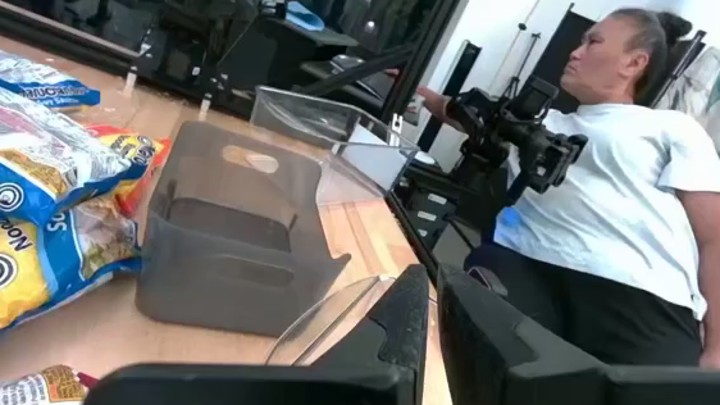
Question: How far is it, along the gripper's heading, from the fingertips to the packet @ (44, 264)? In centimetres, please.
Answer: 10.0

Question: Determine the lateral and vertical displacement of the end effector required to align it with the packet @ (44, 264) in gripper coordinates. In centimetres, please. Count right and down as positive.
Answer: [-19.8, 5.0]

